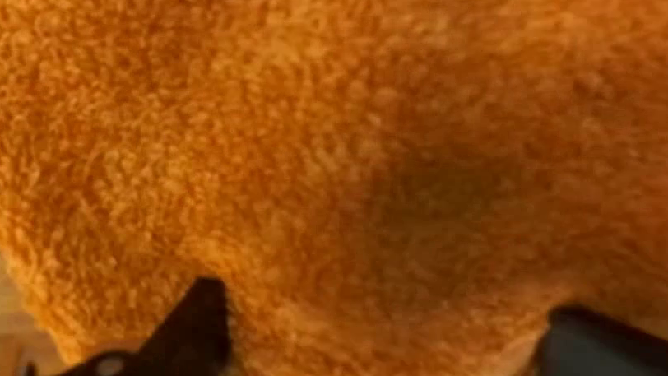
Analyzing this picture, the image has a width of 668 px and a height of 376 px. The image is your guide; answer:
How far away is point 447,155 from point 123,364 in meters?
0.082

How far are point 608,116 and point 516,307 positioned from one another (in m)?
0.047

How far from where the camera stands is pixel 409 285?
0.146m

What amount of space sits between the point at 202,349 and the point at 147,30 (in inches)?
2.91

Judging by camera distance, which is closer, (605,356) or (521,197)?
(605,356)

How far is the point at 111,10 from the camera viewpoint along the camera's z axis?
134 millimetres

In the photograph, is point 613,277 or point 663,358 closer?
point 663,358

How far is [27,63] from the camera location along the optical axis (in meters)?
0.137

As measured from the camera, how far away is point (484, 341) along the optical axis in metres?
0.110

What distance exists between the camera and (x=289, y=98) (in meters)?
0.139

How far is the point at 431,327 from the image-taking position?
0.146m

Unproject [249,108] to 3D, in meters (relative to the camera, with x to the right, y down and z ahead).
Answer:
(-0.020, -0.019, 0.140)

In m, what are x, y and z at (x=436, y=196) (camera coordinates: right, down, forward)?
(0.023, 0.002, 0.142)

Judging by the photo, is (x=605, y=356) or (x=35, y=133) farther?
(x=35, y=133)

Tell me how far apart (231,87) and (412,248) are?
2.24 inches

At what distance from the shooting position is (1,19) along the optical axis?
13.4 cm

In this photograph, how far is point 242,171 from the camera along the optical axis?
0.467 feet

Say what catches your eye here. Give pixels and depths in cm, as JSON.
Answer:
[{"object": "towel", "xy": [238, 83], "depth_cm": 14.0}]
